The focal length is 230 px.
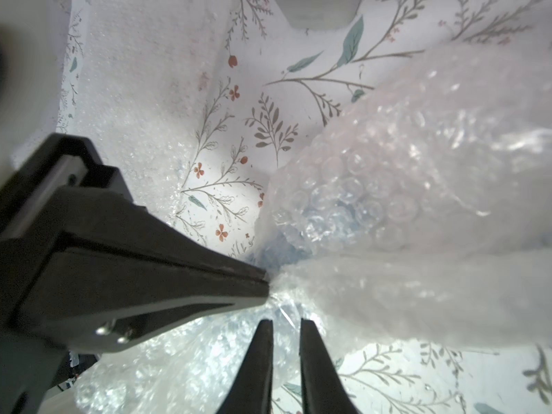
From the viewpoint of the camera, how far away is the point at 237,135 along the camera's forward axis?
20.1 cm

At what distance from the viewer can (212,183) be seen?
0.220 meters

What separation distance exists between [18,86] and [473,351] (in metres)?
0.724

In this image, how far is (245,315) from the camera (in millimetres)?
140

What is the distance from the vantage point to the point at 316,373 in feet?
0.219

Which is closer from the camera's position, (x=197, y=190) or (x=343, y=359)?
(x=343, y=359)

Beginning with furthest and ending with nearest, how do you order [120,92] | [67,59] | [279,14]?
[67,59] > [120,92] > [279,14]

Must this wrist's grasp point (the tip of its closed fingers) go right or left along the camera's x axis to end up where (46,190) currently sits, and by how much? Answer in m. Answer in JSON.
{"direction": "left", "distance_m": 0.084}

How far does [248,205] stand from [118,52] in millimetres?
296

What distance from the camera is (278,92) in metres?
0.177

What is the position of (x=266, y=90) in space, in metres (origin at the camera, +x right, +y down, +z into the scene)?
(-0.007, -0.086, 0.183)

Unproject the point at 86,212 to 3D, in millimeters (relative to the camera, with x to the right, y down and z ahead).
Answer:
(-60, 1, 76)

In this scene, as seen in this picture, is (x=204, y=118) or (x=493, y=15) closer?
(x=493, y=15)

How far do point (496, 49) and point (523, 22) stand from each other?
16 millimetres

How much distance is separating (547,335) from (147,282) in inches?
6.36

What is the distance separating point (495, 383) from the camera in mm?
109

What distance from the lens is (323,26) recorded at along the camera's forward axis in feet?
0.498

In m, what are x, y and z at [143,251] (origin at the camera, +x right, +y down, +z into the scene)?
(-0.044, 0.014, 0.079)

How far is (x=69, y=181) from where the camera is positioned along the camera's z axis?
91 mm

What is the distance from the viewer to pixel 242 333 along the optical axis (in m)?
0.142

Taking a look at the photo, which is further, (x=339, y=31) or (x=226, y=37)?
(x=226, y=37)

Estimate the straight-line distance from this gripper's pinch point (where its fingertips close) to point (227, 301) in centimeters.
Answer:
3.2

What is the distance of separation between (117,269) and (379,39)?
0.559ft

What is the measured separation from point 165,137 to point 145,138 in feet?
0.138

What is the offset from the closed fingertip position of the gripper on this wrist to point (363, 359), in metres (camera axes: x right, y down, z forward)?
(0.050, 0.040, 0.048)

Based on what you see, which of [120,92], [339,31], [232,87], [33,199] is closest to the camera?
[33,199]

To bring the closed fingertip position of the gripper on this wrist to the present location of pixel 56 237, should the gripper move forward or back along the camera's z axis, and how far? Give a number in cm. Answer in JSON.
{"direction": "back", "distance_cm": 2.6}
